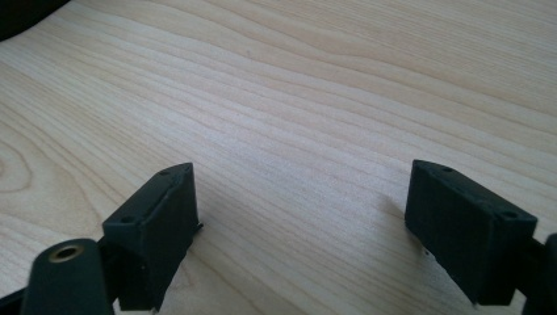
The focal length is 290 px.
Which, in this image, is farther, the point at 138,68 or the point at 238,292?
the point at 138,68

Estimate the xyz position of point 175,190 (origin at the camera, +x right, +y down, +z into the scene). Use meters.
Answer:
(-0.027, 0.009, 0.074)

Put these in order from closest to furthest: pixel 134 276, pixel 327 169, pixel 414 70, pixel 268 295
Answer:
pixel 134 276
pixel 268 295
pixel 327 169
pixel 414 70

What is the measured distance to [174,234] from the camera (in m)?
0.073

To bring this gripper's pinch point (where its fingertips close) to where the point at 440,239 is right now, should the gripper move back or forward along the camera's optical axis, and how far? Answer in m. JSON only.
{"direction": "back", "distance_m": 0.037}

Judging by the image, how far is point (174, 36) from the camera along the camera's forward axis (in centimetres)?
15.4

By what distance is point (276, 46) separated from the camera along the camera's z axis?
0.149 m

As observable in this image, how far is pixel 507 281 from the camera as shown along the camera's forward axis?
6.2cm

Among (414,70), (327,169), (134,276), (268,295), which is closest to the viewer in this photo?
(134,276)

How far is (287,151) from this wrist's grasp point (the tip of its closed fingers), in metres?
0.012

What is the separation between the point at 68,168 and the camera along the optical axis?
11.5 centimetres

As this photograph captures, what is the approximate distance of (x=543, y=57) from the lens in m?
0.146

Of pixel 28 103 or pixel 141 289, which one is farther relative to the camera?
pixel 28 103

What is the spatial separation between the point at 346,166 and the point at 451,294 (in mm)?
56

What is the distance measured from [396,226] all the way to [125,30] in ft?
0.547

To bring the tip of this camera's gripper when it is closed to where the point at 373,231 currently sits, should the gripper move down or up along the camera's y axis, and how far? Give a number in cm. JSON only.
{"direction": "down", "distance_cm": 2.0}

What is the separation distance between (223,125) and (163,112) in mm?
29

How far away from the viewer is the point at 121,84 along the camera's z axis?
137mm

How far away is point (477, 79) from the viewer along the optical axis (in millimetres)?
139

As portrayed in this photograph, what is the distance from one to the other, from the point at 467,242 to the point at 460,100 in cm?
9.1

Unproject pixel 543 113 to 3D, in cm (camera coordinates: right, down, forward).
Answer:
(12.1, -2.0, 12.9)

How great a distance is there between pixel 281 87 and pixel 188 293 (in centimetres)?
9.4

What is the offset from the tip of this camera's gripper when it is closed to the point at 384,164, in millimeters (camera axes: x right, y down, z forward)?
(34, -4, 4)

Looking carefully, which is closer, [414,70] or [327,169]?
[327,169]

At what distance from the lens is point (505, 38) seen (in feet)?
0.502

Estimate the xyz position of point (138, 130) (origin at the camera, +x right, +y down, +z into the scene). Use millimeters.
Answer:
(-61, -12, 124)

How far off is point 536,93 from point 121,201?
0.191m
